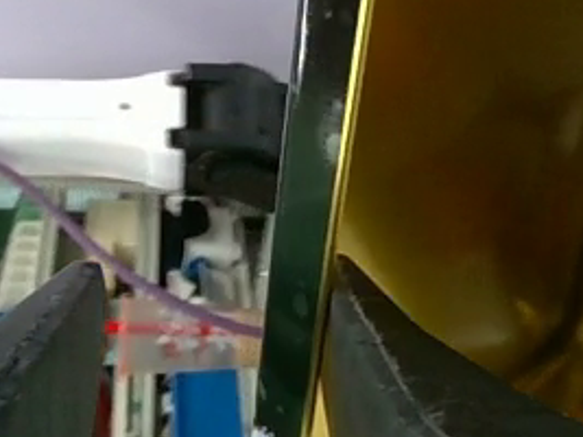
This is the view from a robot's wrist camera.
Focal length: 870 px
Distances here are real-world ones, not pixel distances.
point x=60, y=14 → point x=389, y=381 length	799mm.
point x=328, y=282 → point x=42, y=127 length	441mm.
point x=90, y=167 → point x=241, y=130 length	100mm.
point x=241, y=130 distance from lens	547mm.
